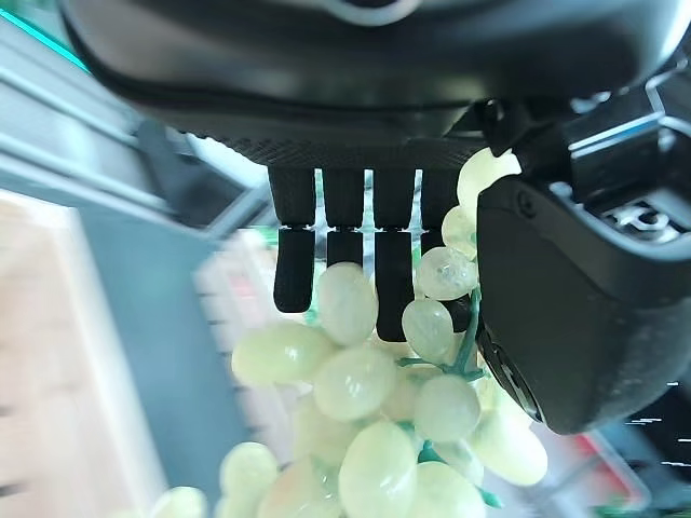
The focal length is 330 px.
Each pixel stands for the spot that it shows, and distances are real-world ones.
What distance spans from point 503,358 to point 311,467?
61 millimetres

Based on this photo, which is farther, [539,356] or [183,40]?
[539,356]

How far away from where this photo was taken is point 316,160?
0.284 ft

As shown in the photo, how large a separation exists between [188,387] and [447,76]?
1.654 feet

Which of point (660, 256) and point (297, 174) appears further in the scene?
point (297, 174)

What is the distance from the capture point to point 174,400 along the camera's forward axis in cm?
41.3

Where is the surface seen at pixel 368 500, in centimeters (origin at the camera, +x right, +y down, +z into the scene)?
(0.2, 5.2, 7.4)

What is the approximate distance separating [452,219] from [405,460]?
78 mm

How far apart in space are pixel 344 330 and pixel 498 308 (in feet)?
0.164

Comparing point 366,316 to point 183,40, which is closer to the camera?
point 183,40

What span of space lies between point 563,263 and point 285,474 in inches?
3.81

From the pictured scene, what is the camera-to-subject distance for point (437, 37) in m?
0.041

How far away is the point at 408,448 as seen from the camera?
0.261ft

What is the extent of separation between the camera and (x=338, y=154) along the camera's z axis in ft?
0.274

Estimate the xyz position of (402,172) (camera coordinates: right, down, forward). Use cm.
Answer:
(1.4, -3.4, 11.2)

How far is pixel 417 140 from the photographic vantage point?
0.075 meters

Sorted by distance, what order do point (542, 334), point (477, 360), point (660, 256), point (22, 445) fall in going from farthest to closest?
point (22, 445) → point (477, 360) → point (542, 334) → point (660, 256)

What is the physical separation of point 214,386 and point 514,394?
1.615 ft

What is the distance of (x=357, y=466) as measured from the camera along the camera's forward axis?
0.253ft

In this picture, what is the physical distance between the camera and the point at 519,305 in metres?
0.064

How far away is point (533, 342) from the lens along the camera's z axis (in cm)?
6.4

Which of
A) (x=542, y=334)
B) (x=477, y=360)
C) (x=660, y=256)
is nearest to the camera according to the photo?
(x=660, y=256)

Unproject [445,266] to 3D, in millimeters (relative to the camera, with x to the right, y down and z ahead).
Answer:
(27, -1, 106)
